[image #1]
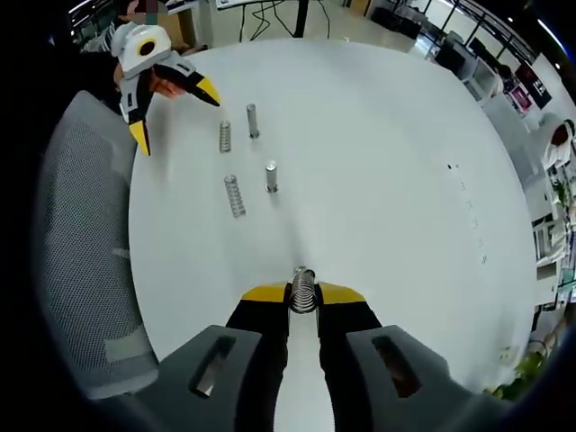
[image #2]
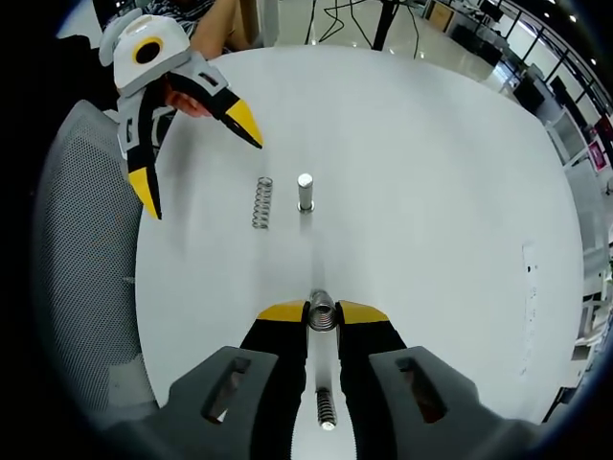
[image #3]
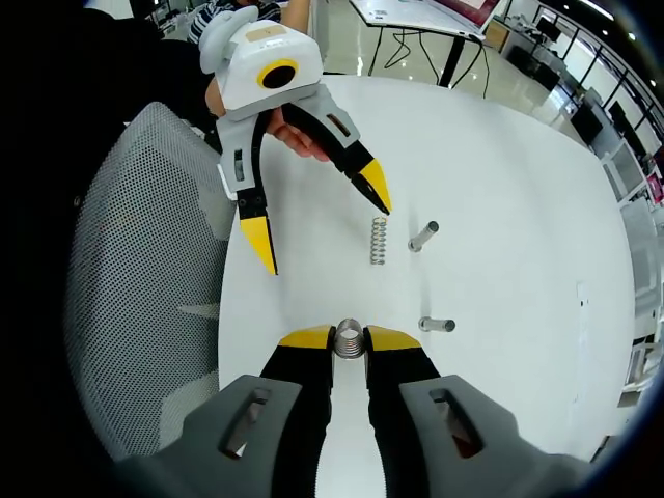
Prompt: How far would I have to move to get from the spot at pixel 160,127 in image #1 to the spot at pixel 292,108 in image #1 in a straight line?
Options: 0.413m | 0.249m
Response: 0.249m

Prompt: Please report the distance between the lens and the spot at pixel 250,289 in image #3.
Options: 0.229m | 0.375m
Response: 0.229m

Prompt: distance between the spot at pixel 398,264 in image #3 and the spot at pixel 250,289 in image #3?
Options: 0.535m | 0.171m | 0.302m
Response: 0.171m

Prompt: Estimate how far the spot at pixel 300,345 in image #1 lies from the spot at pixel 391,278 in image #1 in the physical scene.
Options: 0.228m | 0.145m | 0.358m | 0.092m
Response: 0.145m

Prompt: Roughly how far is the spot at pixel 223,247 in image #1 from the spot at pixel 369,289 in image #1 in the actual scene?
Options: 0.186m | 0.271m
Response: 0.186m

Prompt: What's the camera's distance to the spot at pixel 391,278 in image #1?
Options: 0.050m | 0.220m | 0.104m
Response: 0.220m

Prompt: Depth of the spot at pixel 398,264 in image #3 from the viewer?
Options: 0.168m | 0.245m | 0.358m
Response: 0.245m

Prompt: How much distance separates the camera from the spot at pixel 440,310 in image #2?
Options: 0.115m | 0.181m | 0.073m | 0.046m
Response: 0.181m

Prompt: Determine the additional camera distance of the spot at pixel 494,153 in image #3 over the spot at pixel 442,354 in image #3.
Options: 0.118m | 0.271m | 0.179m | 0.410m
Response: 0.118m

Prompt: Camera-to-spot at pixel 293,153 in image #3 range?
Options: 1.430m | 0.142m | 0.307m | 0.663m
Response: 0.307m

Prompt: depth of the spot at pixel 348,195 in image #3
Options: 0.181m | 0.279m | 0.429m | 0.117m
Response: 0.279m

